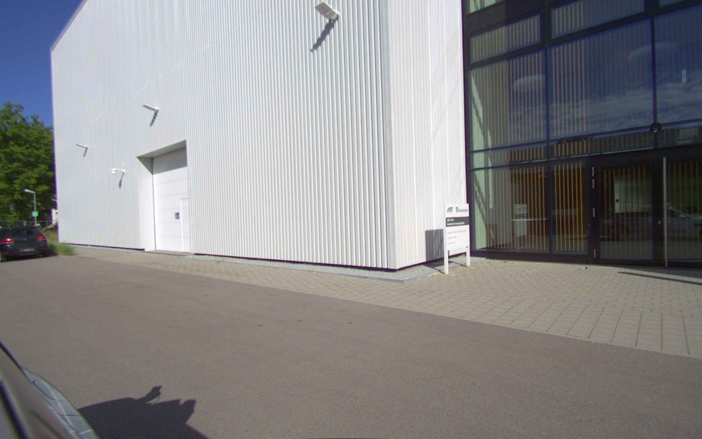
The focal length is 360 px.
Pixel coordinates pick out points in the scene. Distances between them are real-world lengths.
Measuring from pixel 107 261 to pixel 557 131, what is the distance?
15892 mm

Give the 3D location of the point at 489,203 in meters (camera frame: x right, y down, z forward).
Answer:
(4.04, -0.40, 10.25)

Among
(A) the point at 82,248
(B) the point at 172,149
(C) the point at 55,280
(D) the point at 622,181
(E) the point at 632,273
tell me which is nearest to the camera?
(E) the point at 632,273

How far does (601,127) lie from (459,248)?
441 centimetres

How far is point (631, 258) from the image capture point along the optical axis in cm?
931

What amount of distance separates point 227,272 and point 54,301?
141 inches

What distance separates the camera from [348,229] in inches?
341

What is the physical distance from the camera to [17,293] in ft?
27.4

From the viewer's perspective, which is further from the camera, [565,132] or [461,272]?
[565,132]

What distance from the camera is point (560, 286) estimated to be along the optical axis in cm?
620

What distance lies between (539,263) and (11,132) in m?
49.5

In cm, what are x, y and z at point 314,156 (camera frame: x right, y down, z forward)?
(-79, -153, 929)

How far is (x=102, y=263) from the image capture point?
13595mm

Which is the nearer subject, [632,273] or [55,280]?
[632,273]

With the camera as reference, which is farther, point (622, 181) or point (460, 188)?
point (460, 188)

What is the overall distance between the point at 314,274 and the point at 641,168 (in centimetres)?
761

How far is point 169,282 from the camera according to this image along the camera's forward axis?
847 cm

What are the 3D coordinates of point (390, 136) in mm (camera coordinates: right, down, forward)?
(954, -1698, 7795)

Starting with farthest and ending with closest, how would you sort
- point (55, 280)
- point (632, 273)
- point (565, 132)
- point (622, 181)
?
point (55, 280) > point (565, 132) > point (622, 181) > point (632, 273)

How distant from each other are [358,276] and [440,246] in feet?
8.59

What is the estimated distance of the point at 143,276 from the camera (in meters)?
9.64

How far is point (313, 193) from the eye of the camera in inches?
368

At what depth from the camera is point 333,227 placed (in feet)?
29.4
